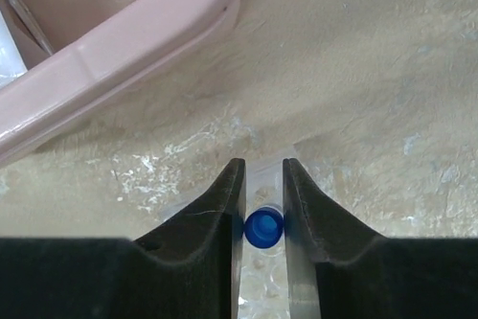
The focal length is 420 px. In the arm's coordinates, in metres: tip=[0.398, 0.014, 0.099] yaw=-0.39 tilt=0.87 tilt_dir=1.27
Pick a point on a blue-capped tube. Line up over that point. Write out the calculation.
Blue-capped tube: pixel (264, 228)
Spot straight below the gripper: (281, 145)
Gap right in the image ≈ 0.001 m
Gap up in the image ≈ -0.020 m
Image right, in the arm's axes = (cos(yaw), sin(yaw)) = (cos(-0.39), sin(-0.39)) = (0.925, -0.380)
Image up, in the arm's axes = (-sin(yaw), cos(yaw)) = (0.380, 0.925)
Move = gap right × image right + gap up × image up = 0.001 × (0.925, -0.380) + (-0.020) × (0.380, 0.925) = (-0.007, -0.019) m
New position = tip + move = (0.398, 0.014) + (-0.007, -0.019) = (0.391, -0.005) m
Length of the move = √((-0.007)² + (-0.019)²) = 0.02025 m
Lined up before the move (within 0.02 m)? 0.02025 ≥ 0.02, so no
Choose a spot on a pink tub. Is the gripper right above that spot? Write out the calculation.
Pink tub: pixel (74, 69)
Spot straight below the gripper: (281, 145)
Gap right in the image ≈ -0.036 m
Gap up in the image ≈ 0.030 m
Image right, in the arm's axes = (cos(yaw), sin(yaw)) = (cos(-0.39), sin(-0.39)) = (0.925, -0.380)
Image up, in the arm's axes = (-sin(yaw), cos(yaw)) = (0.380, 0.925)
Move = gap right × image right + gap up × image up = -0.036 × (0.925, -0.380) + 0.030 × (0.380, 0.925) = (-0.022, 0.041) m
New position = tip + move = (0.398, 0.014) + (-0.022, 0.041) = (0.376, 0.055) m
Length of the move = √((-0.022)² + 0.041²) = 0.047 m
Lined up (within 0.02 m)? 0.047 ≥ 0.02, so no
